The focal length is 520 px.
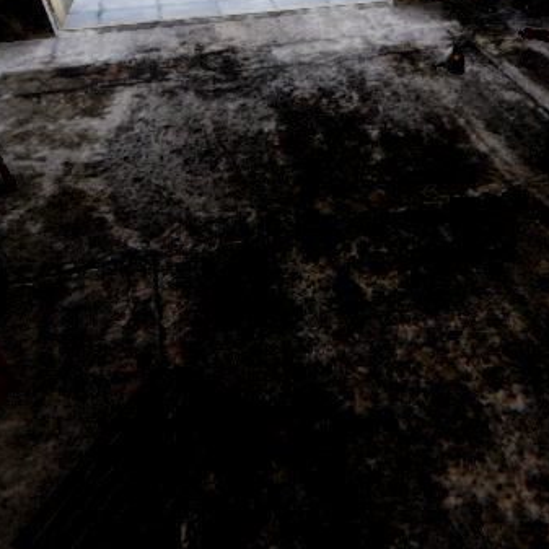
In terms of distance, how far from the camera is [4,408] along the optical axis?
4.19 m

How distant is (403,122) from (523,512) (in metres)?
4.75

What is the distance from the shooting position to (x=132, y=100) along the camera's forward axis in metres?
7.25

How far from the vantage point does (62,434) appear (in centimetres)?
398

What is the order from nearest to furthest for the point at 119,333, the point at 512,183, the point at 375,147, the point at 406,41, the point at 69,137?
the point at 119,333 < the point at 512,183 < the point at 375,147 < the point at 69,137 < the point at 406,41

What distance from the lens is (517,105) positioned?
647 cm

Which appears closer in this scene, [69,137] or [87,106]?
[69,137]

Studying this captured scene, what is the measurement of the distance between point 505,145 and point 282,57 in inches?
147

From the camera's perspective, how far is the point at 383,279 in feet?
15.1

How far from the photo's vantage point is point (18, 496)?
3.71 metres

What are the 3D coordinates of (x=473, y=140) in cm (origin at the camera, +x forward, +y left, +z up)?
(598, -244, 164)

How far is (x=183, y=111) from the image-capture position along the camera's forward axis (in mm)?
6954

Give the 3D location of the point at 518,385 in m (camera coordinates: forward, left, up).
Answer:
(3.71, -1.87, -0.84)

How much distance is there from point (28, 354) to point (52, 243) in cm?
129

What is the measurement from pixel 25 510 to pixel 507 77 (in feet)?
24.1

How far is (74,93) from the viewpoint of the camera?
24.5 ft

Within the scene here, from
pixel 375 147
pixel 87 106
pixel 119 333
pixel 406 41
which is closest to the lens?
pixel 119 333

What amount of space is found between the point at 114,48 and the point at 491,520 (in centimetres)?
818

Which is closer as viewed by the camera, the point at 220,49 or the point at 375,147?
the point at 375,147

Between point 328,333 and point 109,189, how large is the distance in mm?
3023

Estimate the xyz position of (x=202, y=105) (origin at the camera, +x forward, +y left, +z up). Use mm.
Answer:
(7038, 859, 2228)

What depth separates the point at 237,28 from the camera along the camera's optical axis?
873 cm

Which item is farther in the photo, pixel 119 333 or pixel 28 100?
pixel 28 100
